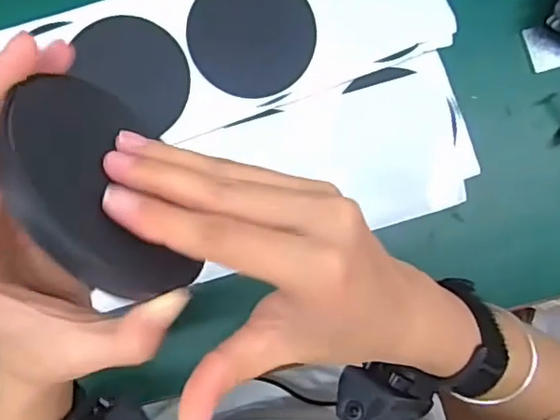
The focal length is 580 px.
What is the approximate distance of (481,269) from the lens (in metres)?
0.470

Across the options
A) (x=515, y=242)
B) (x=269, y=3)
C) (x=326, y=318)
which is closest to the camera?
(x=326, y=318)

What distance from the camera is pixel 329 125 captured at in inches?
18.91

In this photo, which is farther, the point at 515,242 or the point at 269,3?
the point at 515,242

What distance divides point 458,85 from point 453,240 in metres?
0.121

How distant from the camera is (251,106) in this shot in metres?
0.435

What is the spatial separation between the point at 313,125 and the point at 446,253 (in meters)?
0.148

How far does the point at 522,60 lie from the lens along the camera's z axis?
47.7 cm

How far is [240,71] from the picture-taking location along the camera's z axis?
17.03 inches

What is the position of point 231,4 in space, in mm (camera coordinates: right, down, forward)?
(-37, -153, 430)

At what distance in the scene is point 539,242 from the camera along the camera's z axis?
47.6 cm

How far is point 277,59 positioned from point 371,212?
0.471 ft

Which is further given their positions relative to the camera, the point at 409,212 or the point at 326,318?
the point at 409,212

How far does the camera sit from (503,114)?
466 millimetres

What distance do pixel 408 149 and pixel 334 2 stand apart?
279mm

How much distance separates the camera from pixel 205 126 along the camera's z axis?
43.1cm

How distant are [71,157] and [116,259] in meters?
0.041

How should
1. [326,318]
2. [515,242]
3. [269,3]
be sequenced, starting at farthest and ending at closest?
[515,242]
[269,3]
[326,318]

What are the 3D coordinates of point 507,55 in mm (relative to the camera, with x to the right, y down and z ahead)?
(179, -123, 474)

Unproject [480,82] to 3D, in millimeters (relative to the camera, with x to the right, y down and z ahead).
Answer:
(156, -100, 467)

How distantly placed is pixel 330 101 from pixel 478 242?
0.532 feet

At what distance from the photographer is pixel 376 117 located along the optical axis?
1.524ft
